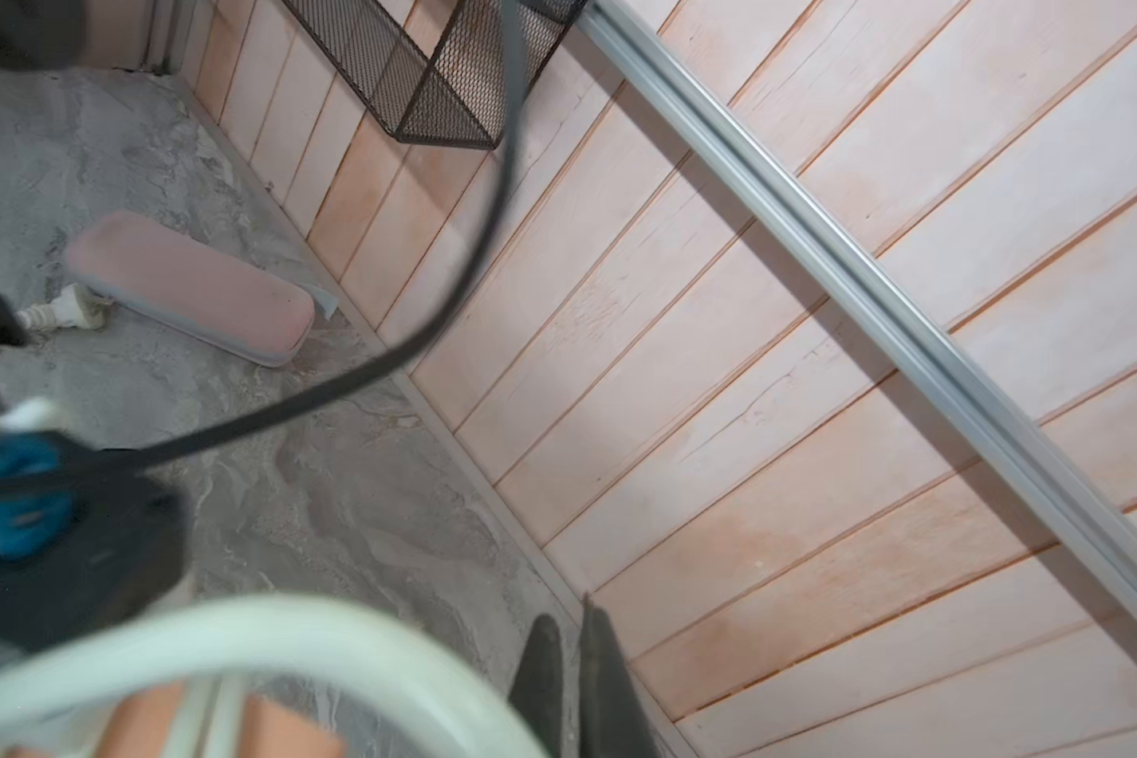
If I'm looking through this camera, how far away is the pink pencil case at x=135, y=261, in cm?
41.9 centimetres.

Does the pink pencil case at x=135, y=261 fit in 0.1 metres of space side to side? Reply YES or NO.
YES.

